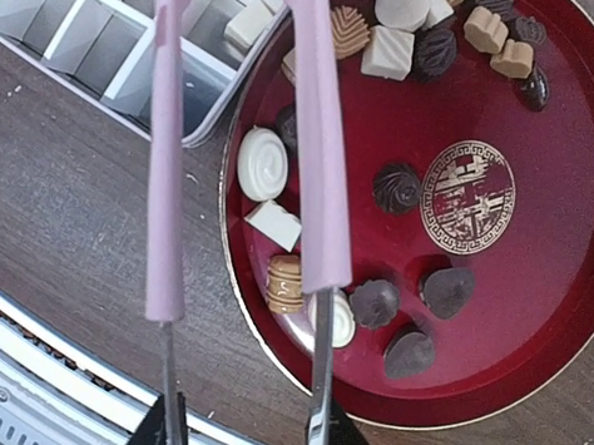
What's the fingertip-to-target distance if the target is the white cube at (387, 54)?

19.1 cm.

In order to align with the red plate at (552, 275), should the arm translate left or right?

Should be right.

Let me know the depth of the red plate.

Around 24.1 cm.

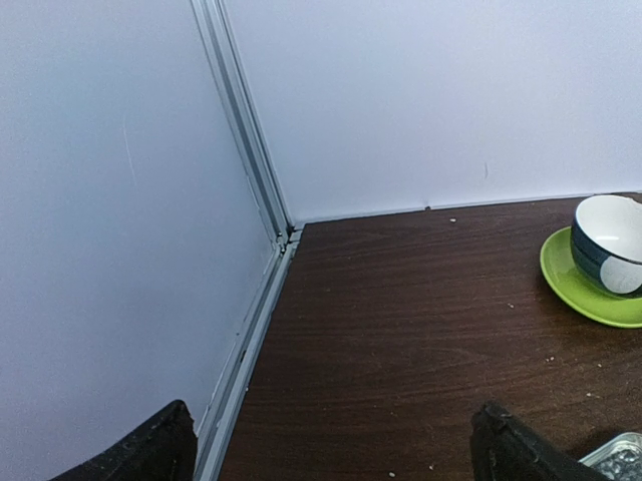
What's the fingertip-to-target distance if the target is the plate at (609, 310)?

28.2 cm.

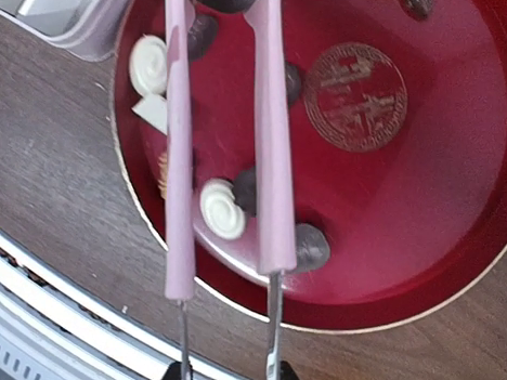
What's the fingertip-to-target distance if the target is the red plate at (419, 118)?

20.6 cm.

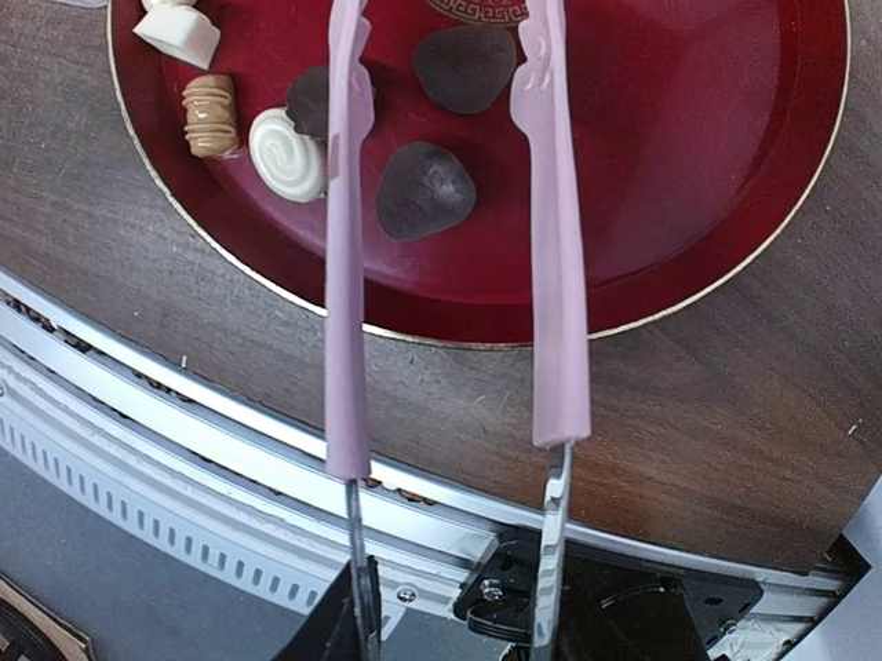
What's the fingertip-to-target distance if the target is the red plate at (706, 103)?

18.7 cm.

